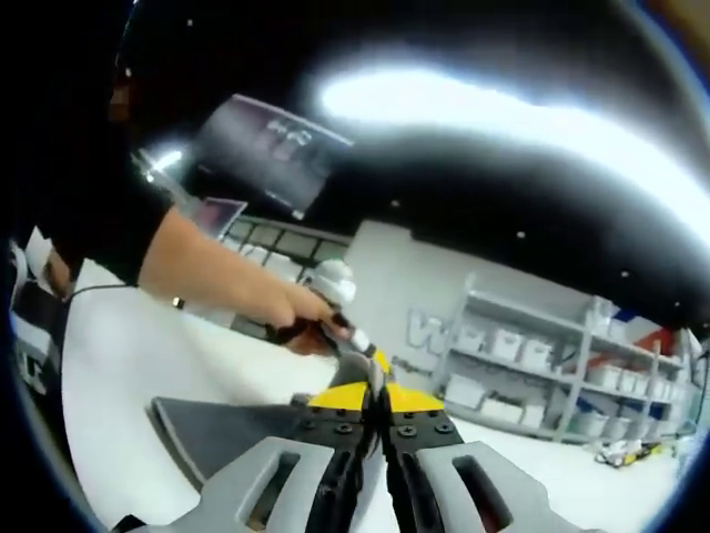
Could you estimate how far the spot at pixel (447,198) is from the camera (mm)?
2637 millimeters

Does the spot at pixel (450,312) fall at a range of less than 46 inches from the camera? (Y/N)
N

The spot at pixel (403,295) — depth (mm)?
3012 millimeters

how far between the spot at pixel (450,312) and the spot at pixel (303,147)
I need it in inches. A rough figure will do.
102 inches

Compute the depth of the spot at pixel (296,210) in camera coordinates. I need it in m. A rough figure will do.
0.68 meters

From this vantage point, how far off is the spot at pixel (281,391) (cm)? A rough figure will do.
43 centimeters

